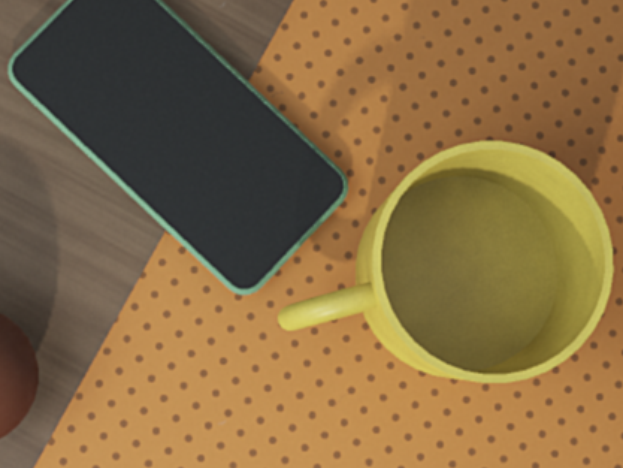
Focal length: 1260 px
**Depth to the mug @ (478, 266), please. (in millimetres)**
538 mm

**Guess how far pixel (499, 346) is from the lens. (in millimetres)**
535 mm

**What depth would a depth sensor at the camera report for the phone @ (178, 129)? (in millimetres)**
532 mm

**Give the depth of pixel (69, 423) relative to the camera. (in millimetres)**
527 mm

**What is the distance between the camera and pixel (552, 335)? (in millimetres)**
506 mm

**What is the depth value of pixel (23, 370)? (in millimetres)**
486 mm

**If I'm looking through this camera, how far away is pixel (63, 289)? (in millimetres)**
531 mm

